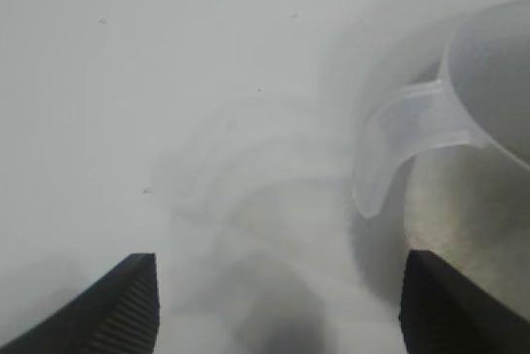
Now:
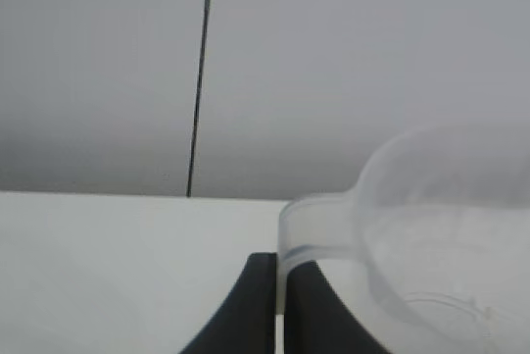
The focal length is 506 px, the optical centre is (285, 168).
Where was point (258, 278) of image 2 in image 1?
on the gripper
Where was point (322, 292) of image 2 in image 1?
on the gripper
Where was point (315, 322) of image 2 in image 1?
on the gripper
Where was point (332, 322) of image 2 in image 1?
on the gripper
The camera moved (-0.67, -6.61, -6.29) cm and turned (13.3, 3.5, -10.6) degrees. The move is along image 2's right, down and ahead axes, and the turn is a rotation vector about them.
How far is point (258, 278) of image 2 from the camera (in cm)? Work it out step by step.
Match in image 1: it moves with the camera, so can't triangulate
Estimated depth ≈ 10.4 cm
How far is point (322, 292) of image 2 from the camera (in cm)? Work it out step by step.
Match in image 1: it moves with the camera, so can't triangulate
Estimated depth ≈ 9.9 cm
